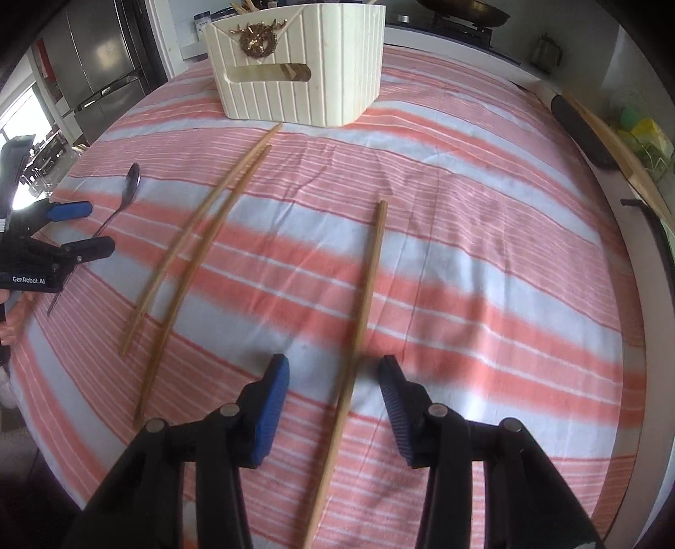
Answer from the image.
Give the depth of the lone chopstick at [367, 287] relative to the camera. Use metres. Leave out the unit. 0.140
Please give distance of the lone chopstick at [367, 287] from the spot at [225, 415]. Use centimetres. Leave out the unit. 9.6
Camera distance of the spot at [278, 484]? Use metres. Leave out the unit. 0.097
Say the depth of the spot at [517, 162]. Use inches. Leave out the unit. 7.5
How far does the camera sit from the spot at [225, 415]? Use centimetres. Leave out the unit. 7.2
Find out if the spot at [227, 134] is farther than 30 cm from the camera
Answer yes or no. no
